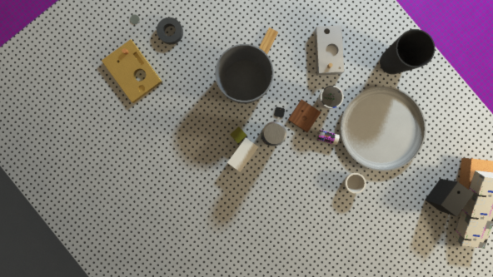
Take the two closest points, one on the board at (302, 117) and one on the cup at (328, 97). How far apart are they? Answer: 1.0 cm
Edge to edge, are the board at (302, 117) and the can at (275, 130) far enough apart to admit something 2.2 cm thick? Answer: yes
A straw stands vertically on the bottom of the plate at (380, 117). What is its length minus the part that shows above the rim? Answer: 1.5 cm
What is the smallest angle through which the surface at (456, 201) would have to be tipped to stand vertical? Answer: 90 deg
